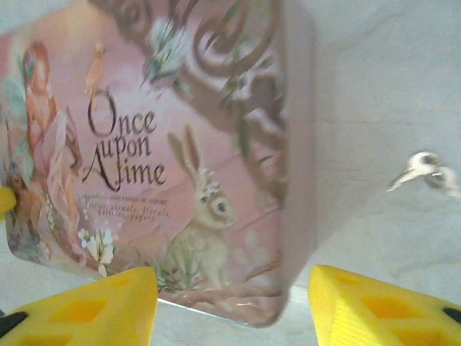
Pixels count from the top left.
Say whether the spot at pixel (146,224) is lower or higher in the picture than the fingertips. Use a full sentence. The spot at pixel (146,224) is higher in the picture.
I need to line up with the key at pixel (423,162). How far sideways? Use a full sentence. To line the gripper up with the key at pixel (423,162), it needs to move 11.3 cm right.
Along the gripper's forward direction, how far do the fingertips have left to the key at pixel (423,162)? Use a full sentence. In the gripper's forward direction, the gap from the tips to the key at pixel (423,162) measures 8.3 cm.
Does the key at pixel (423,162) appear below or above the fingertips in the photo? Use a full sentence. The key at pixel (423,162) appears above the fingertips in the photo.
